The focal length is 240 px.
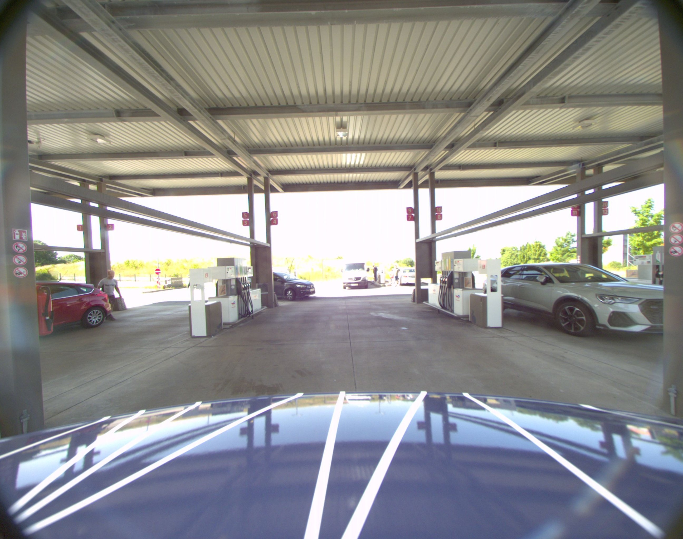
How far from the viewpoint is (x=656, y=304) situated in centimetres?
417

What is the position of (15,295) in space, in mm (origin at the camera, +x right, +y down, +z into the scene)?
(-3030, 219, 2219)

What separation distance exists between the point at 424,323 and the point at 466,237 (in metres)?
2.89

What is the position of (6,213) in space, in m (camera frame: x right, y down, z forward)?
(-3.05, -0.53, 2.17)

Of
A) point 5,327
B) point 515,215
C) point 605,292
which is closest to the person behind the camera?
point 5,327

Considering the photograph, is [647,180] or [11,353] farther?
[647,180]

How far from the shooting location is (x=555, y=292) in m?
5.39

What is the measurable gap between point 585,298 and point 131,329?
1190 centimetres

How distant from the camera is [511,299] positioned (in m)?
6.71

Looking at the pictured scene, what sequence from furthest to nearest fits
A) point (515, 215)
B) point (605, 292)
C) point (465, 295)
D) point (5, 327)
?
point (465, 295) → point (605, 292) → point (515, 215) → point (5, 327)

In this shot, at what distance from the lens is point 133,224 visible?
12.0 feet

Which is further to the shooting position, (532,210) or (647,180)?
(532,210)

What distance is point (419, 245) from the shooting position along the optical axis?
9921 millimetres

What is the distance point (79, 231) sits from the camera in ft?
33.1

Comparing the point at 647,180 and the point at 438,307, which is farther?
the point at 438,307

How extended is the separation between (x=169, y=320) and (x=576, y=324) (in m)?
11.9

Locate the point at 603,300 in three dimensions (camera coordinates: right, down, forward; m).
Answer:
(4.84, 0.52, 4.45)

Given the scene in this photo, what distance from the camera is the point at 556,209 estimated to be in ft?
11.5

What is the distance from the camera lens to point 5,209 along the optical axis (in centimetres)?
216

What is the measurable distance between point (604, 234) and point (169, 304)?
39.5 meters

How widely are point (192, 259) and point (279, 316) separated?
55883 mm

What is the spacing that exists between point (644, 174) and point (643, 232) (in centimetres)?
903

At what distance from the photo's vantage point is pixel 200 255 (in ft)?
190
